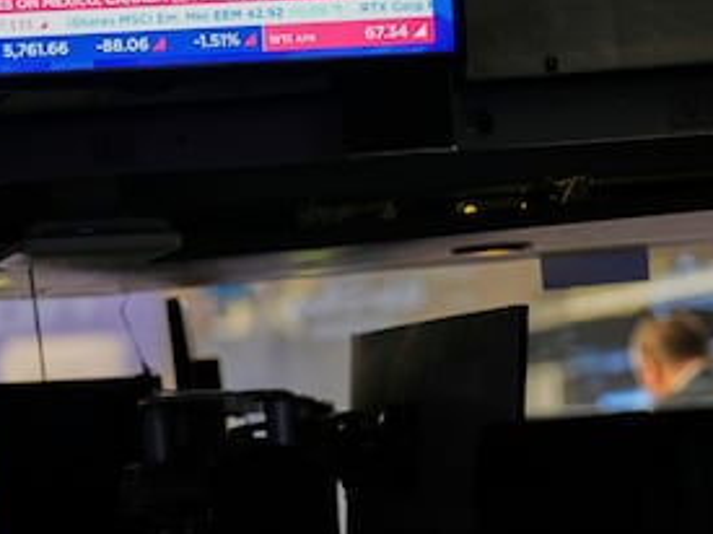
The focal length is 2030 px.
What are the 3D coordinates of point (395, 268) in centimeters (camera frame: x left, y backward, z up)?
(-7, -377, 0)

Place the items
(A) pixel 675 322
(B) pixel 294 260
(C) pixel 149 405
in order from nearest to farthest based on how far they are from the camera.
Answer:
1. (C) pixel 149 405
2. (B) pixel 294 260
3. (A) pixel 675 322

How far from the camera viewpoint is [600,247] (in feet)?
11.7

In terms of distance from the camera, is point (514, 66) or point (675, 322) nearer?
point (514, 66)

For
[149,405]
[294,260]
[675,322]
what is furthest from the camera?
[675,322]

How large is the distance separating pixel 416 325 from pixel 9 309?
3.34ft

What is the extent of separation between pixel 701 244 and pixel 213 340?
946 mm

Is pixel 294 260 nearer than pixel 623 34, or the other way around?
pixel 623 34

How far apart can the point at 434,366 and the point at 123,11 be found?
668 mm

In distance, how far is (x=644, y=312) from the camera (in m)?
8.17

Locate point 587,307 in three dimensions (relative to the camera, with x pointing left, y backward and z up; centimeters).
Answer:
(-91, -795, -16)

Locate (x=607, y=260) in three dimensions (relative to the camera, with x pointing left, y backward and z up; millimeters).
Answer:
(-443, -3569, 11)

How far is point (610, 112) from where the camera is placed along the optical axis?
2.92 metres

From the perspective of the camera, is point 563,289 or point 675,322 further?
point 675,322

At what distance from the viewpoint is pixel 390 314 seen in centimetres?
467

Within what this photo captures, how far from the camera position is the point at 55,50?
2.87m

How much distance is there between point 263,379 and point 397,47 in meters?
1.19

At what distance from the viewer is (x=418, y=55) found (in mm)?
2863

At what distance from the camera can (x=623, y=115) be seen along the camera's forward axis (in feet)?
9.57

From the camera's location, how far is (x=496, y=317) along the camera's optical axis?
108 inches

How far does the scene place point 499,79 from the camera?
2.91 m

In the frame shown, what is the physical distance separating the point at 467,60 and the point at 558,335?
4972mm

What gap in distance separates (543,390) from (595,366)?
28cm
